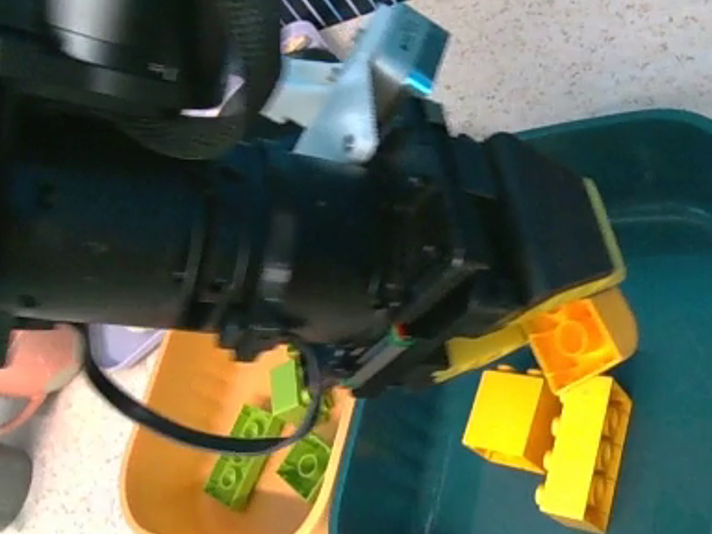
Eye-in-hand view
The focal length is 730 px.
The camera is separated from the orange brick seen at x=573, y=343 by 27.1 cm.
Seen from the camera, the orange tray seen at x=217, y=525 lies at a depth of 43.4 cm.
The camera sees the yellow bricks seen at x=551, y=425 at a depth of 33.6 cm.
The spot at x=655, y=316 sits 35.7 cm from the camera.
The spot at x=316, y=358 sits 24.2 cm from the camera.
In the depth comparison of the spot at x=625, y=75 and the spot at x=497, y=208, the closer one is the spot at x=497, y=208.
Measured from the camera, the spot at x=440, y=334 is 21.2 cm away.
